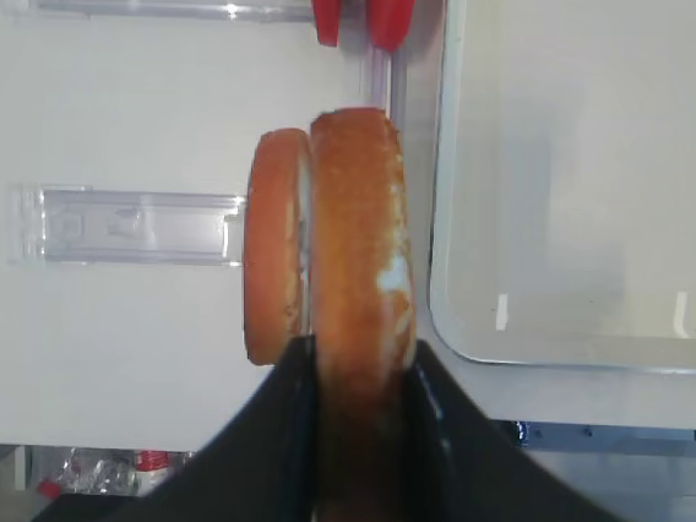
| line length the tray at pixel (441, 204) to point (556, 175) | 5.6 centimetres |
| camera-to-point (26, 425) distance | 30.9 centimetres |
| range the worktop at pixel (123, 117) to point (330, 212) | 22.2 centimetres |
